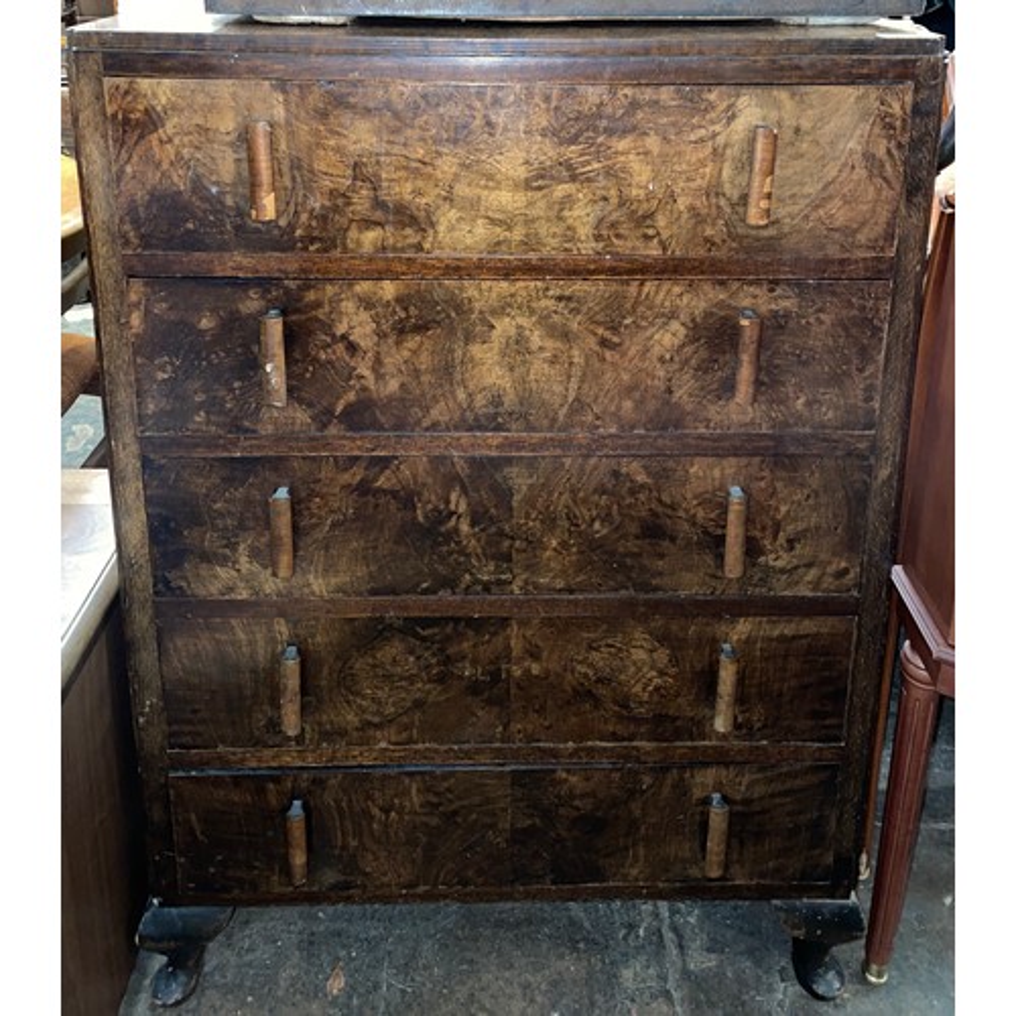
How long would the wooden drawer handle located at (760, 177) be if I held it up to a ruler (feet)? Answer in JSON.
Answer:
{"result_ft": 0.3}
Give the true size of the top drawer along its longest axis. [feet] Answer in JSON.
Answer:
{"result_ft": 2.5}
Across, is the wooden chest of drawers bigger than 1 ft? Answer in JSON.
Answer:
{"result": true}
Tell me: the curved wooden foot located at (179, 945) or the top drawer, which is nearer the camera? Answer in JSON.
Answer:
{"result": "top drawer"}
